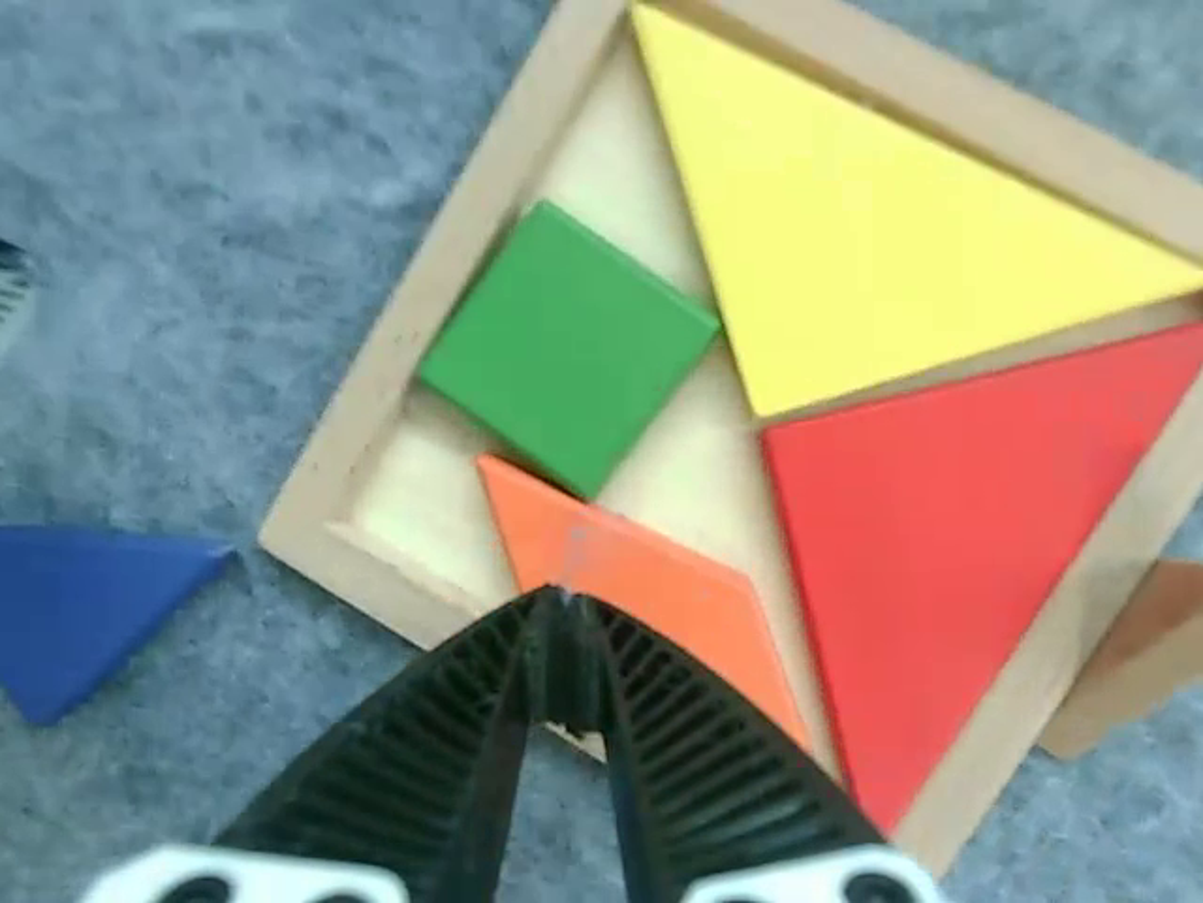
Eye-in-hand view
Does nudging the green square toward the right edge of the picture mean closing in on the large red triangle at <940, 546> sideways? Yes.
To move the large red triangle at <940, 546> off the picture by the shortest route, should it be slid right or left? Right.
If the large yellow triangle at <865, 226> stays put and the green square is nudged so they separate, which way is the green square nudged, left or right, as the camera sees it? Left.
